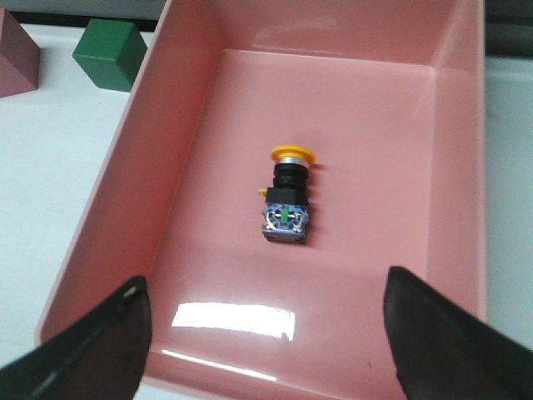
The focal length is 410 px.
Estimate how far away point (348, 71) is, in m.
0.403
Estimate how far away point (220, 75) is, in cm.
41.7
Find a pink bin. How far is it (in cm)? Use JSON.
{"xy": [371, 83], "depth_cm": 39.4}
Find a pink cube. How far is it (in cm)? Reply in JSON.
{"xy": [19, 50], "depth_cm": 42.4}
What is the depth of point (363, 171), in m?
0.358
